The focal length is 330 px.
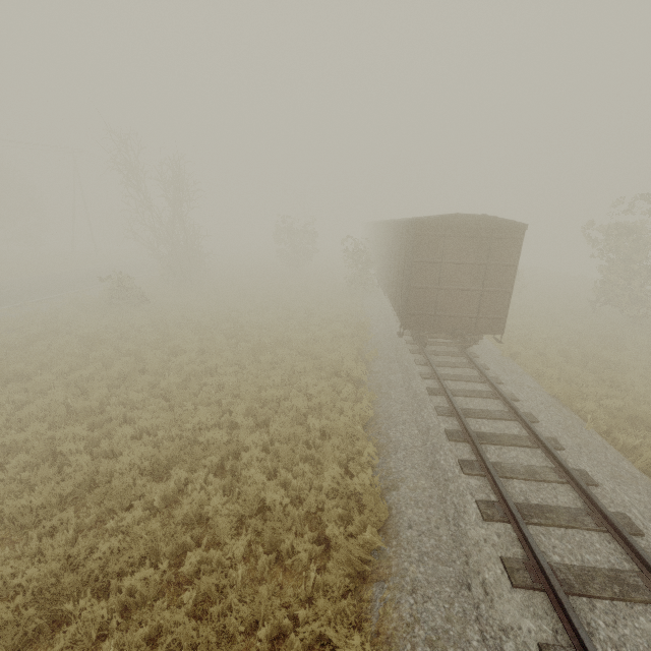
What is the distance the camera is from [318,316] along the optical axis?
18.5 metres

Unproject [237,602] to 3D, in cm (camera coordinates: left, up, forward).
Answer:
(123, -387, 454)

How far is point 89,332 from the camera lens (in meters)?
14.1

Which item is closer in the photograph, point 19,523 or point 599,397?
point 19,523

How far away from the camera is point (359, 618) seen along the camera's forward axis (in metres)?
4.54

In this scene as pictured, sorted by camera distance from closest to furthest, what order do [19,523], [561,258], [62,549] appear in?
[62,549]
[19,523]
[561,258]

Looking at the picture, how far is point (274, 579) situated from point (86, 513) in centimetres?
383

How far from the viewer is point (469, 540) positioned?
16.8ft

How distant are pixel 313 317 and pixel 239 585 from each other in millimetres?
14150

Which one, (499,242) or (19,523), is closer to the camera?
(19,523)

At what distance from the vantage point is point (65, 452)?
23.2ft

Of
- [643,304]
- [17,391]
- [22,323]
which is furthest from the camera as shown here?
[643,304]

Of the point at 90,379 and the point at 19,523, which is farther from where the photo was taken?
the point at 90,379

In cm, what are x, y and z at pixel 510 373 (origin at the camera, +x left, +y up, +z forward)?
(-640, -167, 1128)

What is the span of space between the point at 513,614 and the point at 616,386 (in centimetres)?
1054

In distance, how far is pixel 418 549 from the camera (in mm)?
5059

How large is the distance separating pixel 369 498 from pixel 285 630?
2129mm

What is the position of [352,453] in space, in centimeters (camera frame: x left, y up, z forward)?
(-63, -298, 759)

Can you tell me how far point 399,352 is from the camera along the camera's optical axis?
12.6 metres

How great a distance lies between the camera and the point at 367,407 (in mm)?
8711

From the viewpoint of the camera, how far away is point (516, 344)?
1420cm
